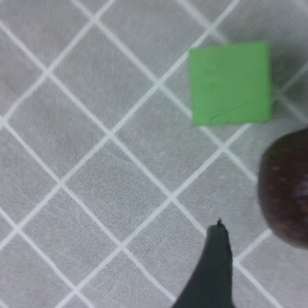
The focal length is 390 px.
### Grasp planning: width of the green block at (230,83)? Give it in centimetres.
About 3.5cm.

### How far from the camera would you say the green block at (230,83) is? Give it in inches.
About 6.6in.

